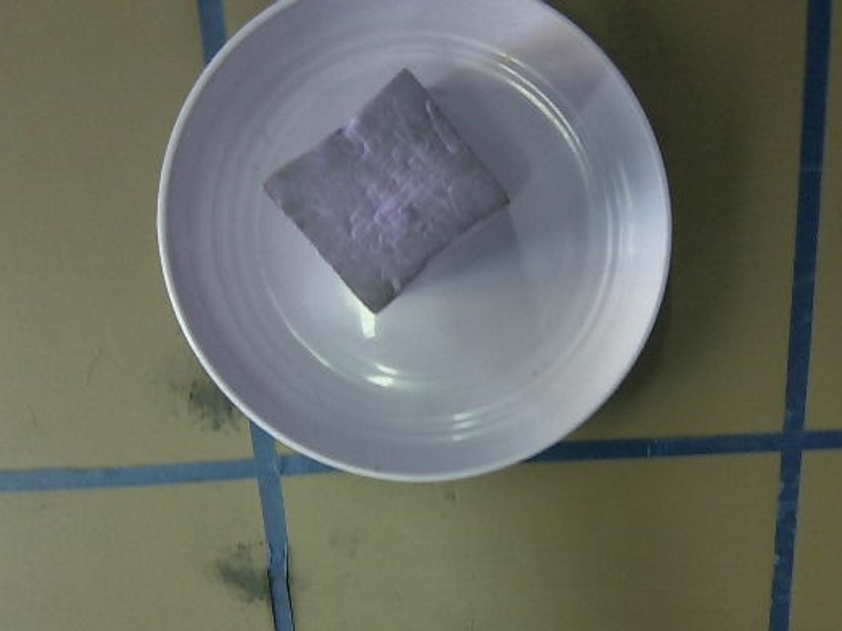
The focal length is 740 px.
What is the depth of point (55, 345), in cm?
31.9
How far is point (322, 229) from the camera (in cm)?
27.2
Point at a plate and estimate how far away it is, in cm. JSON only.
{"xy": [522, 325], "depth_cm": 32.1}
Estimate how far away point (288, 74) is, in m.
0.284
